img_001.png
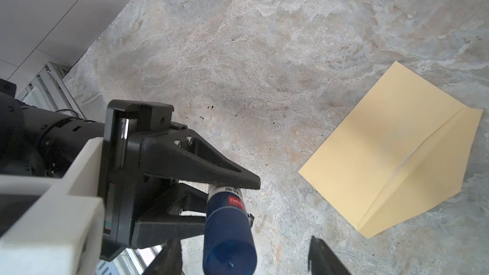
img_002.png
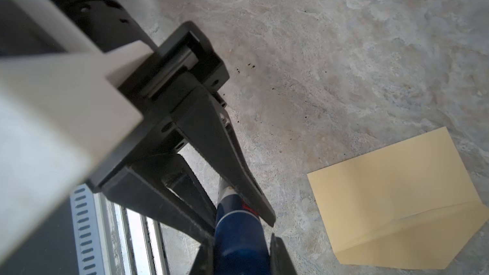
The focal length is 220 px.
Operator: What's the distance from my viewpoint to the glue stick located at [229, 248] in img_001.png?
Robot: It's 97 millimetres away.
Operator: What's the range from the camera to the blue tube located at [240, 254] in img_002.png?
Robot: Around 86 millimetres.
